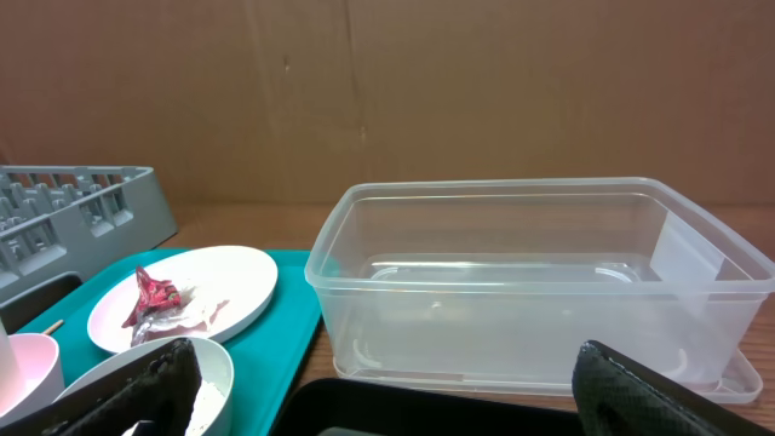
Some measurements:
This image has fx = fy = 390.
> sideways and vertical correction to aim the gripper at the bowl @ [216, 365]?
left 13.1 centimeters and down 15.9 centimeters
> Do you know how far the fingertips are from the white plate @ [235, 270]?
~41.8 centimeters
> if the hand moves 7.5 centimeters straight ahead, does it still fall short of the bowl @ [216, 365]
Yes or no?
yes
